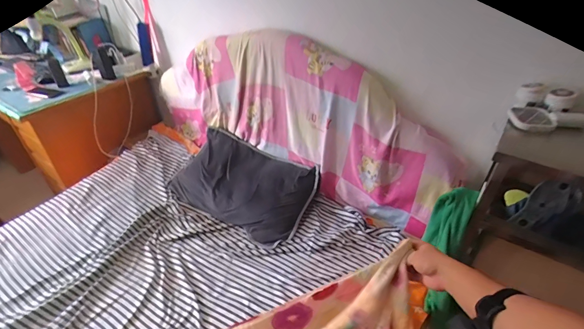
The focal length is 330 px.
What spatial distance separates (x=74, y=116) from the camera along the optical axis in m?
1.52

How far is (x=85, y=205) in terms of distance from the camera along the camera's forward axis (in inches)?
54.16

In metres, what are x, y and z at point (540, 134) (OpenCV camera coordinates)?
(0.575, -0.069, 0.757)

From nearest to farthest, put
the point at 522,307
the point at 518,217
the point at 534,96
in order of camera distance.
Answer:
1. the point at 522,307
2. the point at 534,96
3. the point at 518,217

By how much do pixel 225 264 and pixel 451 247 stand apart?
0.74 m

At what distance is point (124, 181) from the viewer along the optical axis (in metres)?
1.48

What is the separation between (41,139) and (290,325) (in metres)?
1.42

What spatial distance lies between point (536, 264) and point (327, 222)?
2.144 feet

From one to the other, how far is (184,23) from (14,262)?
1223 millimetres

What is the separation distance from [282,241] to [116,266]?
599mm

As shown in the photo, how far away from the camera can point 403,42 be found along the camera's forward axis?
70.6 cm

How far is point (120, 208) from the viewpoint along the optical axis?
137.4cm

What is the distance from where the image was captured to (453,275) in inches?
22.76

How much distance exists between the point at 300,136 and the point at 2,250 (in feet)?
3.83

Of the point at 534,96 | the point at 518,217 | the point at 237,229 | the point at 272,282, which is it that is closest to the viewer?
the point at 534,96

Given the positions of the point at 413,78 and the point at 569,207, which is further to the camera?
the point at 569,207

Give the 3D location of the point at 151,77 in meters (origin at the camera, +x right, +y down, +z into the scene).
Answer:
(-0.741, -0.459, 1.729)

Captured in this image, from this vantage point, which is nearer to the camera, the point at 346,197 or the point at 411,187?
the point at 411,187

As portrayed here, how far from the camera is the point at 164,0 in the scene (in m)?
1.54

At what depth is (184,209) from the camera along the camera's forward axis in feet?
4.48

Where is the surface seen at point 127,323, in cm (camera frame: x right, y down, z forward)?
(-50.1, 48.5, 99.5)

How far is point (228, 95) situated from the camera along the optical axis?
1.39 metres

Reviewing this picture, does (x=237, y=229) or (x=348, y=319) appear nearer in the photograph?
(x=348, y=319)
